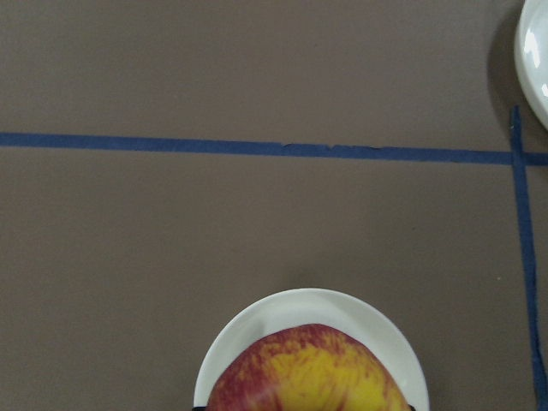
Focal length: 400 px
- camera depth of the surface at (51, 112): 28.4 cm
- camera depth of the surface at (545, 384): 26.1 cm
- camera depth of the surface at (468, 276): 27.2 cm
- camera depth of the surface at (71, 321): 26.2 cm
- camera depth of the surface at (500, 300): 27.0 cm
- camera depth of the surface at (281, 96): 29.0 cm
